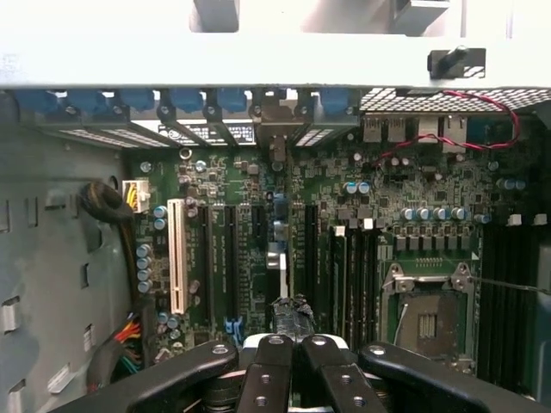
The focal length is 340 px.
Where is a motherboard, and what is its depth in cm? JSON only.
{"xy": [341, 225], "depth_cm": 26.5}
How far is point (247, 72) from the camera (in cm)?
10.8
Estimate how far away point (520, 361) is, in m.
0.277
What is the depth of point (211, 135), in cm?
21.0
